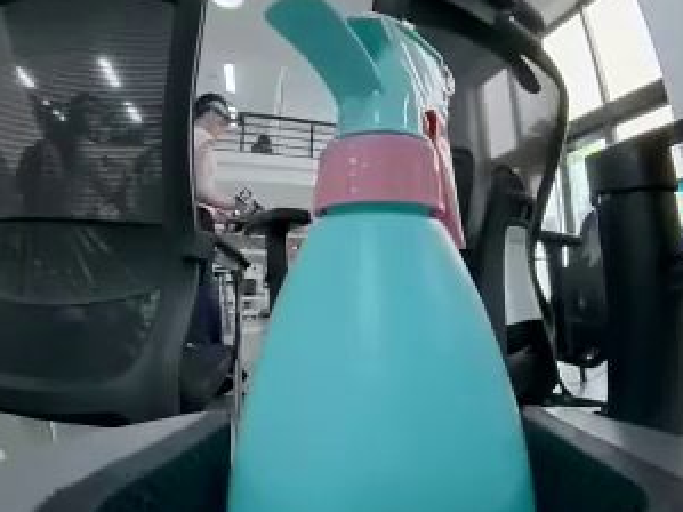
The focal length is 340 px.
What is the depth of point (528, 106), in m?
0.638
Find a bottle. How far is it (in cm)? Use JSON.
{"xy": [382, 465], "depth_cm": 5.5}
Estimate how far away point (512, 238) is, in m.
0.537
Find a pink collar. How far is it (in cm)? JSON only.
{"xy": [387, 179], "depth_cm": 7.8}
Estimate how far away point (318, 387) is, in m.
0.063
